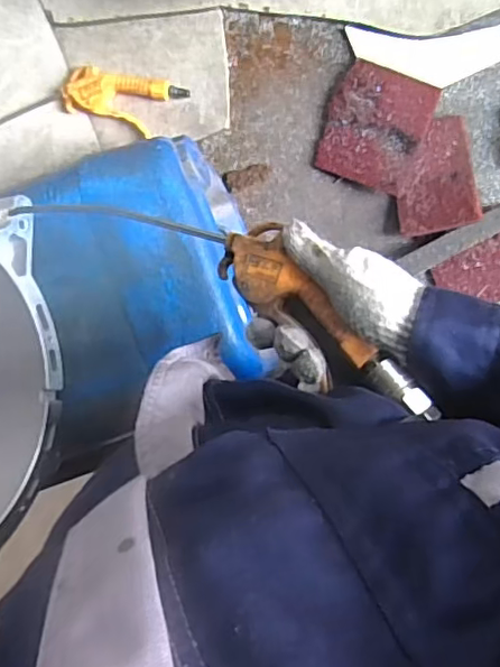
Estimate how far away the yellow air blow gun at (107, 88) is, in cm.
84.7
